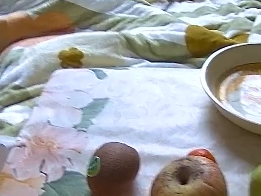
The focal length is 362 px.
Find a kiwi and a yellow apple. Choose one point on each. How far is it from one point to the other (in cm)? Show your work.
Kiwi: at (114, 168), depth ≈ 34.7 cm
Yellow apple: at (189, 195), depth ≈ 28.8 cm
Offset in the image plane ≈ 6.6 cm
Depth offset = 34.7 − 28.8 = 5.9 cm
Total distance = √(offset in the image plane² + depth offset²) = √(6.6² + 5.9²) = 8.9 cm
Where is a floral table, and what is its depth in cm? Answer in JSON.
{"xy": [173, 103], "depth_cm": 47.1}
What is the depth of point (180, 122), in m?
0.44
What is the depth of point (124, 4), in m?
1.06
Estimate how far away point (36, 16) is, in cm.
98.8
